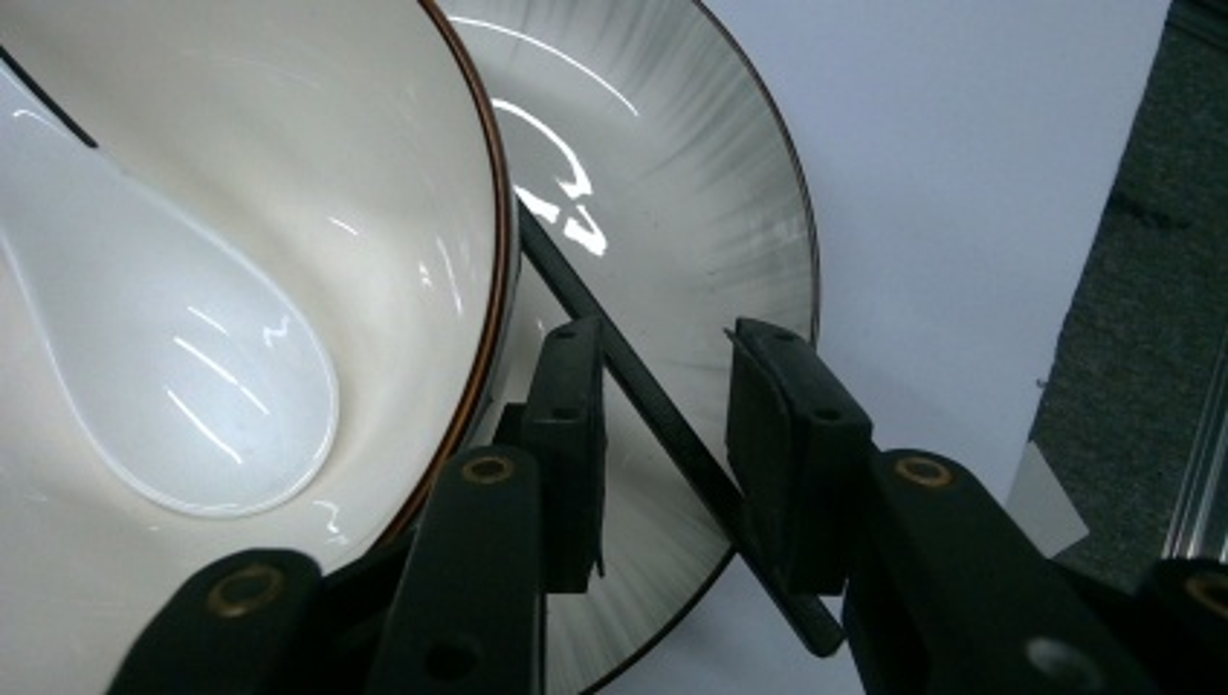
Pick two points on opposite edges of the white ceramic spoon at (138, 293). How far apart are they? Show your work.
Actual size ≈ 3.6 cm
Edge pixels: (63, 380), (200, 224)
Size in the image = √((200 − 63)² + (380 − 224)²) = 208 px
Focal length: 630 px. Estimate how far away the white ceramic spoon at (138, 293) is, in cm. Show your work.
Depth = focal length × actual size / size in the image = 630 × 3.6 / 208 = 10.9 cm
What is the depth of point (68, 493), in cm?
11.2
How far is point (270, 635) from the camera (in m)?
0.05
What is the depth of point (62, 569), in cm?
10.9
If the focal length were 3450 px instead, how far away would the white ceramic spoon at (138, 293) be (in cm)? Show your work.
Depth = focal length × actual size / size in the image = 3450 × 3.6 / 208 = 59.7 cm
